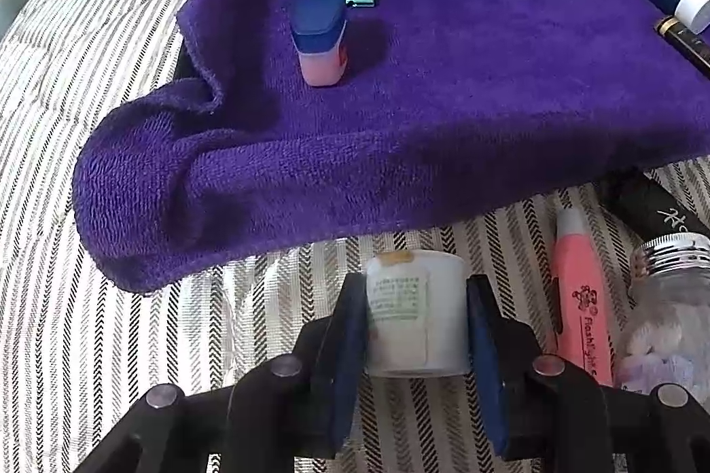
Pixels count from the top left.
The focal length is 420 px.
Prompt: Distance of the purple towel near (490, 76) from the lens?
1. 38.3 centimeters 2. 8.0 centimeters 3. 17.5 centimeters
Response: 3

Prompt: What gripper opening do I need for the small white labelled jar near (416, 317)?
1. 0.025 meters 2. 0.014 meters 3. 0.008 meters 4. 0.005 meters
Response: 1

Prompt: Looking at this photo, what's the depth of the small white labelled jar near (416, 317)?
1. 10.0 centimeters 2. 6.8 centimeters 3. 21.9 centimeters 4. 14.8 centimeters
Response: 1

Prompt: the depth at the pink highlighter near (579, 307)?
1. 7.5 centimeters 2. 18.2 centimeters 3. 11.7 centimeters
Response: 3

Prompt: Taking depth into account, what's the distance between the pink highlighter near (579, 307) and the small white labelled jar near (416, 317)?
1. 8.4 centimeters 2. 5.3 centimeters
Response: 2

